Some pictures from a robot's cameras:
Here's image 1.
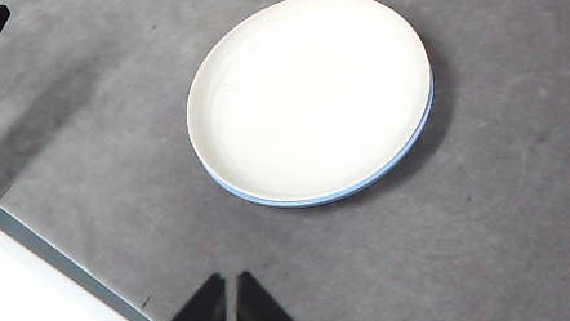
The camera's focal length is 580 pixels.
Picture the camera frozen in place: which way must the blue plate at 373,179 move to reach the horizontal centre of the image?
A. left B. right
A
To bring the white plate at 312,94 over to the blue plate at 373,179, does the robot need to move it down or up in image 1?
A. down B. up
A
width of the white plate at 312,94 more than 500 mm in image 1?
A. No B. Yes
A
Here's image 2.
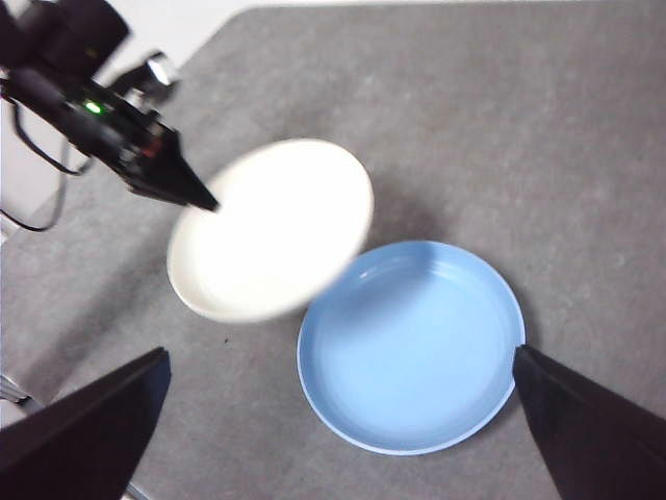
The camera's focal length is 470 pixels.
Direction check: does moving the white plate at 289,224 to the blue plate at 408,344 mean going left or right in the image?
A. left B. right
B
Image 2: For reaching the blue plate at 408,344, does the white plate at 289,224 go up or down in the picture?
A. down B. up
A
